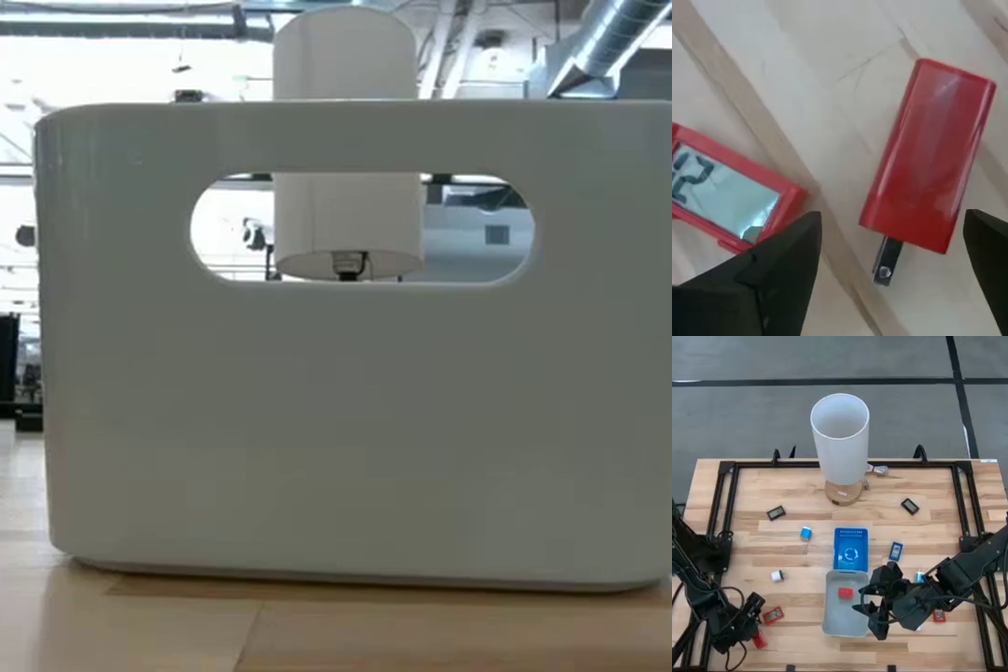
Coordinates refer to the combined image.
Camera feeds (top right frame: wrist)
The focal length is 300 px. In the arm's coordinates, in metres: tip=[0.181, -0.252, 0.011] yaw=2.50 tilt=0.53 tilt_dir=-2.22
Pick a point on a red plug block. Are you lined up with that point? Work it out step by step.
Red plug block: pixel (928, 153)
Spot straight below the gripper: (897, 224)
Error right in the image ≈ 0.006 m
Error up in the image ≈ 0.019 m
Image right, in the arm's axes = (cos(yaw), sin(yaw)) = (cos(2.50), sin(2.50)) = (-0.801, 0.598)
Image up, in the arm's axes = (-sin(yaw), cos(yaw)) = (-0.598, -0.801)
Move = error right × image right + error up × image up = 0.006 × (-0.801, 0.598) + 0.019 × (-0.598, -0.801) = (-0.016, -0.012) m
Target = tip + move = (0.181, -0.252) + (-0.016, -0.012) = (0.165, -0.264) m
Length of the move = √((-0.016)² + (-0.012)²) = 0.02000 m
Lined up (within 0.02 m)? 0.02000 ≥ 0.02, so no
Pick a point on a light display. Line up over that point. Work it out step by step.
Light display: pixel (708, 187)
Spot straight below the gripper: (897, 224)
Error right in the image ≈ -0.075 m
Error up in the image ≈ 0.015 m
Image right, in the arm's axes = (cos(yaw), sin(yaw)) = (cos(2.50), sin(2.50)) = (-0.801, 0.598)
Image up, in the arm's axes = (-sin(yaw), cos(yaw)) = (-0.598, -0.801)
Move = error right × image right + error up × image up = -0.075 × (-0.801, 0.598) + 0.015 × (-0.598, -0.801) = (0.051, -0.057) m
Target = tip + move = (0.181, -0.252) + (0.051, -0.057) = (0.232, -0.309) m
Length of the move = √(0.051² + (-0.057)²) = 0.076 m
Lined up before the move (within 0.02 m)? 0.076 ≥ 0.02, so no
